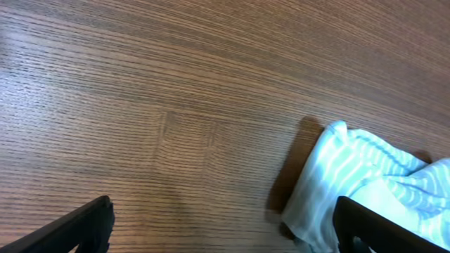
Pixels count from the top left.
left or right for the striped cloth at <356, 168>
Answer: Should be right.
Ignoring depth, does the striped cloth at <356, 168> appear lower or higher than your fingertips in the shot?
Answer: In the shot, the striped cloth at <356, 168> appears higher than the fingertips.
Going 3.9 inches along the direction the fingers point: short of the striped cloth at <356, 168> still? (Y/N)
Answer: N
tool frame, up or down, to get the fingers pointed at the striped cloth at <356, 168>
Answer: The gripper should go down.
